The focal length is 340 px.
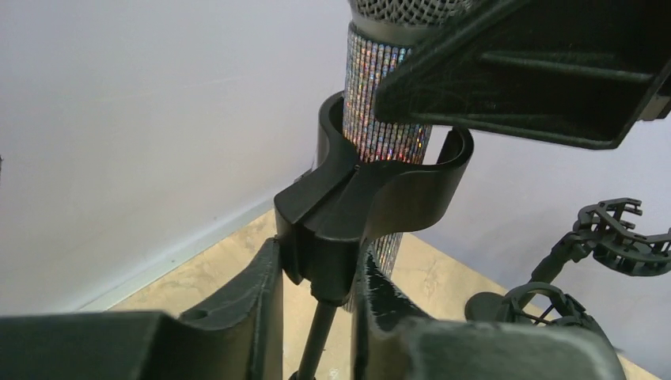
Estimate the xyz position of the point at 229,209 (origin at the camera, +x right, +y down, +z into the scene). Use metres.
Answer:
(-0.182, 0.027, 0.554)

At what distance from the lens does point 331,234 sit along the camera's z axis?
10.6cm

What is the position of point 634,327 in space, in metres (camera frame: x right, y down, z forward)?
(0.464, 0.212, 0.531)

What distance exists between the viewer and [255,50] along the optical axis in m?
0.425

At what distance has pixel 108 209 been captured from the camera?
359 millimetres

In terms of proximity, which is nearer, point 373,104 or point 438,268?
point 373,104

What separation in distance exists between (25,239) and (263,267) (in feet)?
1.084

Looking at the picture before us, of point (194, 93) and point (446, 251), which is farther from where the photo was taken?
point (446, 251)

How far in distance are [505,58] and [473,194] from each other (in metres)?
0.523

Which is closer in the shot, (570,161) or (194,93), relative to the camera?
(194,93)

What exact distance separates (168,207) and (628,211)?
0.600 m

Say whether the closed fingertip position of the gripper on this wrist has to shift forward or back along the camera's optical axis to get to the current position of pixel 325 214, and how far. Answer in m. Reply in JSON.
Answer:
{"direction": "back", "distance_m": 0.035}

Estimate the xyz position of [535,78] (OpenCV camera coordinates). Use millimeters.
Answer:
(59, -35, 103)

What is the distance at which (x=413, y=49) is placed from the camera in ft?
0.353

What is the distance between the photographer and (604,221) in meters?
0.412

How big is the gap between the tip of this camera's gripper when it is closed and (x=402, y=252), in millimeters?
472

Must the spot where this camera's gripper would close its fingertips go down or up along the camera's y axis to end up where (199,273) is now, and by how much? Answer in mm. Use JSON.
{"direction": "down", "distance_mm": 84}

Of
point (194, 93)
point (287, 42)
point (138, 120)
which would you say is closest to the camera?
point (138, 120)

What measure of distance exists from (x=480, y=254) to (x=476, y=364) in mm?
645

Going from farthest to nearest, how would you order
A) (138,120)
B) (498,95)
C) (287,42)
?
(287,42), (138,120), (498,95)

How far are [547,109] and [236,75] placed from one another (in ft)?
1.263

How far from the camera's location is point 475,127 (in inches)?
4.52

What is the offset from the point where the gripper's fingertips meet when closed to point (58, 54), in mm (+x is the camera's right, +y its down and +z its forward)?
(-205, -129, 106)

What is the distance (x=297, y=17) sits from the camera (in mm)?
462

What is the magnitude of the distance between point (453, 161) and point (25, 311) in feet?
1.427

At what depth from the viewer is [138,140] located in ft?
1.139

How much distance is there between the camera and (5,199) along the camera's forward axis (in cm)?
27.4
